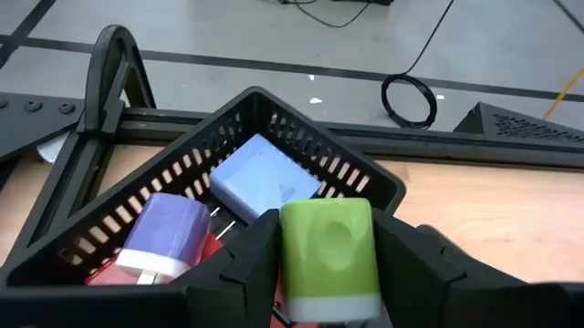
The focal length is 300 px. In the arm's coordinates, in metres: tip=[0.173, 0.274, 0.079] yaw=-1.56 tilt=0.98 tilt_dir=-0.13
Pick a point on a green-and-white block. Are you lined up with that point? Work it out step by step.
Green-and-white block: pixel (328, 257)
Spot straight below the gripper: (321, 218)
Gap right in the picture ≈ -0.003 m
Gap up in the picture ≈ -0.021 m
Picture right, in the arm's axes = (cos(yaw), sin(yaw)) = (cos(-1.56), sin(-1.56)) = (0.011, -1.000)
Picture up, in the arm's axes = (-sin(yaw), cos(yaw)) = (1.000, 0.011)
Move = gap right × picture right + gap up × picture up = -0.003 × (0.011, -1.000) + (-0.021) × (1.000, 0.011) = (-0.021, 0.003) m
Goal = tip + move = (0.173, 0.274) + (-0.021, 0.003) = (0.152, 0.277) m
Distance to move = √((-0.021)² + 0.003²) = 0.021 m
Lined up (within 0.02 m)? 0.021 ≥ 0.02, so no
